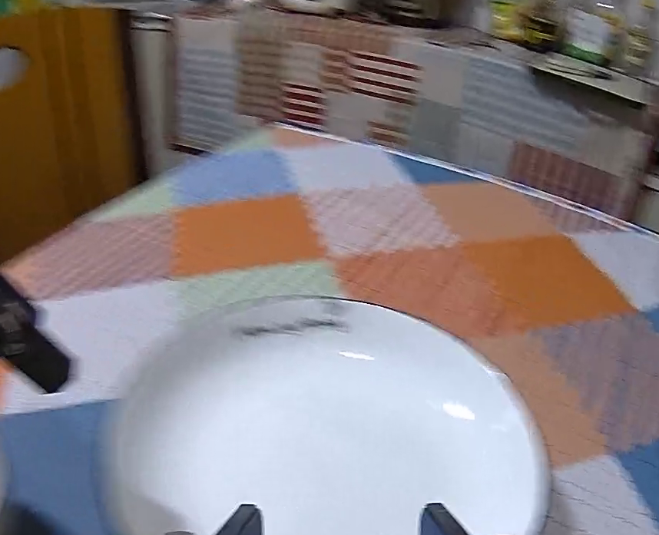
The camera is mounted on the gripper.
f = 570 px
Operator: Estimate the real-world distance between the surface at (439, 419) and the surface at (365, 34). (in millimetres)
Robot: 1257 mm
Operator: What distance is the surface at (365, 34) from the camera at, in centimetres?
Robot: 135.3 cm
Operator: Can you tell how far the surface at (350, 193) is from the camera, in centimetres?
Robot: 57.6 cm
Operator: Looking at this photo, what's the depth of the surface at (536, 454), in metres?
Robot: 0.242 m
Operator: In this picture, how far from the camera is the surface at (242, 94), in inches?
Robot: 63.0 in
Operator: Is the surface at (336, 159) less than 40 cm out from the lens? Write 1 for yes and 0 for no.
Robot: 0
